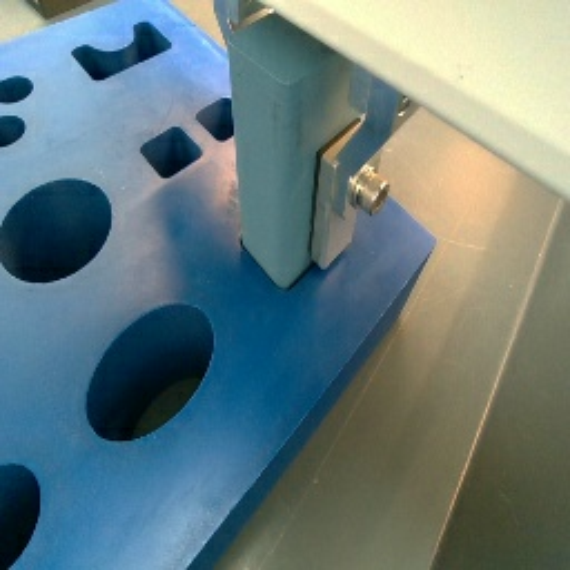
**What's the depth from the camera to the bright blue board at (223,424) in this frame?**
117 mm

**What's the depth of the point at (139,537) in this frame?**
100 mm

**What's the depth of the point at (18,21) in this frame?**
306 mm

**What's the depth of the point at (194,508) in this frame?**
105 mm

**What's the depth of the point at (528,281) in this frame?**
223 mm

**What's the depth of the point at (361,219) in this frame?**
165 mm

